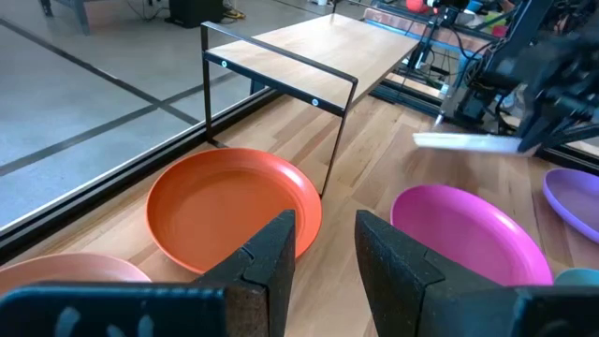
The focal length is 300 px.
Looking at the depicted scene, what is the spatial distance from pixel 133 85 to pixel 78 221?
2.373 meters

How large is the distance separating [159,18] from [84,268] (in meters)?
4.205

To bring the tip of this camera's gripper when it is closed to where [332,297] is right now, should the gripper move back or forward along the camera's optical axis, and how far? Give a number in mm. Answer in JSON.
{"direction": "forward", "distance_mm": 204}

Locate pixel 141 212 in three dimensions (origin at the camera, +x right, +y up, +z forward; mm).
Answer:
(-187, -49, 354)

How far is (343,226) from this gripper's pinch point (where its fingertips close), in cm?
29.0

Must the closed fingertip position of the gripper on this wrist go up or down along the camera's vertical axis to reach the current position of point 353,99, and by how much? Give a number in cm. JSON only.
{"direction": "up", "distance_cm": 9.9}

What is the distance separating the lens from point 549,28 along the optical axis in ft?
1.715

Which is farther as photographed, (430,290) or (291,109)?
(291,109)

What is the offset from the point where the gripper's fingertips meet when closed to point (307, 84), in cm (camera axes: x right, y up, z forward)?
(-0.3, 11.9, 24.1)

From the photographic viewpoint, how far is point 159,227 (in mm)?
320

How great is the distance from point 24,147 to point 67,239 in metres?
1.791

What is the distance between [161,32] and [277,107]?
11.226 feet

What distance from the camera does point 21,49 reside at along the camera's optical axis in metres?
2.458

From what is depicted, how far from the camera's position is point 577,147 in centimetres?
67.1

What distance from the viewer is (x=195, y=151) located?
453 millimetres

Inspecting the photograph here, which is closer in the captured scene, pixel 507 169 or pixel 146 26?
pixel 507 169

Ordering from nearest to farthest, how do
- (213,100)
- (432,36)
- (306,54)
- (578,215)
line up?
(306,54) → (578,215) → (432,36) → (213,100)

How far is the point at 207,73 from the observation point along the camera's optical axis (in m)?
0.409

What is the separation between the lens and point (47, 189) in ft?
4.561

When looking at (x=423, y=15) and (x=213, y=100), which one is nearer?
(x=423, y=15)

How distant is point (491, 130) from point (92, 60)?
9.840ft

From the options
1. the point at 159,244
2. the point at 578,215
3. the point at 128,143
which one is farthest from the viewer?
the point at 128,143

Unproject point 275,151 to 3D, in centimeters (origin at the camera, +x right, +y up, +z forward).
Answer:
(-4.2, 3.2, 49.1)

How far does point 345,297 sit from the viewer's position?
1.035ft

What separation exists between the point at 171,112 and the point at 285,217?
224.4cm

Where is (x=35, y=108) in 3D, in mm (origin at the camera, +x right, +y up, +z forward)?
(-1674, 395, 1884)

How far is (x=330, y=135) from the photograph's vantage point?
55.6 cm
